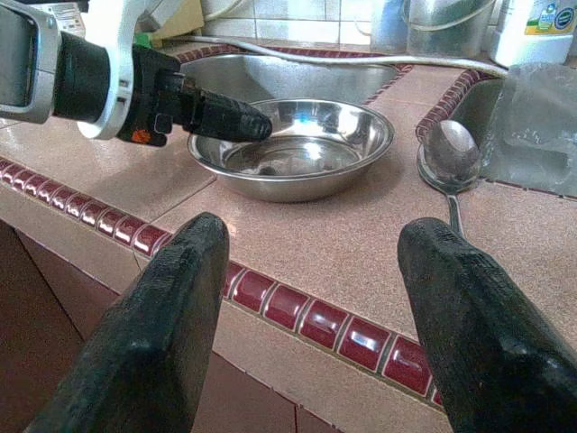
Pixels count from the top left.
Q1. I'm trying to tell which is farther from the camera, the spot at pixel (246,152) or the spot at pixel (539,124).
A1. The spot at pixel (539,124).

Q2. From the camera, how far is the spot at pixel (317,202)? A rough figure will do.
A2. 24 centimeters.

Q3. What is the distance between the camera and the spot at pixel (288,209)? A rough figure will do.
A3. 23 centimeters.

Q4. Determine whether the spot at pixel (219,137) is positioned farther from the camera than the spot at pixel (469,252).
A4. Yes.

